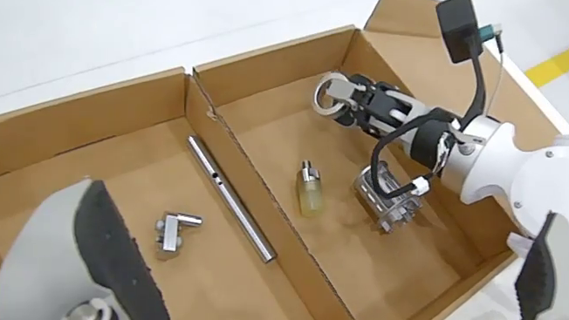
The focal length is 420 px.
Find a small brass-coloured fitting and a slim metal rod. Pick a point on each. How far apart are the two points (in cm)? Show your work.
Small brass-coloured fitting: pixel (310, 189), depth: about 42.8 cm
Slim metal rod: pixel (231, 199), depth: about 40.6 cm
Offset in the image plane: about 7.6 cm
Depth offset = 42.8 - 40.6 = 2.2 cm
Distance = sqrt(offset in the image plane^2 + depth offset^2) = sqrt(7.6^2 + 2.2^2) = 7.9 cm
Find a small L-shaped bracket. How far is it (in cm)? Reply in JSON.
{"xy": [175, 231], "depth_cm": 36.3}
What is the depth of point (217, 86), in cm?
43.2
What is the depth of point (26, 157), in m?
0.360
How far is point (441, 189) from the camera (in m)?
0.486
